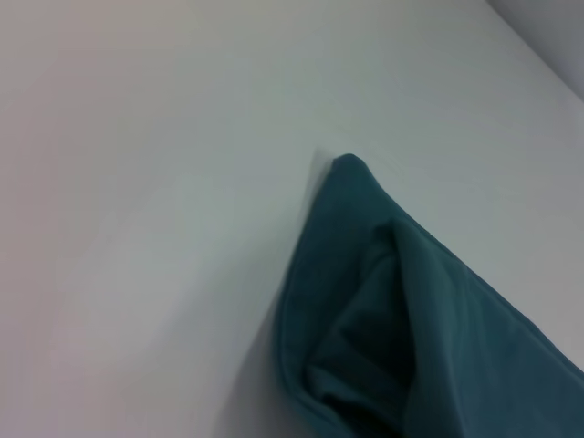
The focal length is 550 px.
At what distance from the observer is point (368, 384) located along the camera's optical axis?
0.255 metres

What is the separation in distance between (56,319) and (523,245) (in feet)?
1.224

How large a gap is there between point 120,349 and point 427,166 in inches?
11.44

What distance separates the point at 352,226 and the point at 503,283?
14.5 centimetres

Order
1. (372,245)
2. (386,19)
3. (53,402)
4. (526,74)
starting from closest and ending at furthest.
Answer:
(53,402)
(372,245)
(386,19)
(526,74)

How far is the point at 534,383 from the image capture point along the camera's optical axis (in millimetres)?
346

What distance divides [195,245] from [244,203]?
0.042 metres

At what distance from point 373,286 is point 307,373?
6.6 cm

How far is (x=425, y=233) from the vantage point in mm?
360

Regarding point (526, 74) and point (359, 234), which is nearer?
point (359, 234)

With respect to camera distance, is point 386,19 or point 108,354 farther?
point 386,19

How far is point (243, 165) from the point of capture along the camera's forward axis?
0.932 ft

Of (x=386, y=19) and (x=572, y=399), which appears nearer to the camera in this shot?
(x=572, y=399)

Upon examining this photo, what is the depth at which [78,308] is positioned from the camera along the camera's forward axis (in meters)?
0.190

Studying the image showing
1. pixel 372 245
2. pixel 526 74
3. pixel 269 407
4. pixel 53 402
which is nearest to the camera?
pixel 53 402

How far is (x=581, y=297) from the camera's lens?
1.525ft

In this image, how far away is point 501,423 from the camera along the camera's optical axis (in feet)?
1.032

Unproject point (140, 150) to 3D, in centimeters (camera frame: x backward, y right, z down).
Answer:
(-24.6, -6.4, -3.2)

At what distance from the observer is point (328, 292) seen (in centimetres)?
27.3

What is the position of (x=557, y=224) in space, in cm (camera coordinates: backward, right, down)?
(-52.0, 25.1, 0.1)

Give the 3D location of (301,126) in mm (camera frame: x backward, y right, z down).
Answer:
(-338, 10, -59)

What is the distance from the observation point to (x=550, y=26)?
0.816m

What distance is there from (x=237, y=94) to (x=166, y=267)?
13.1cm
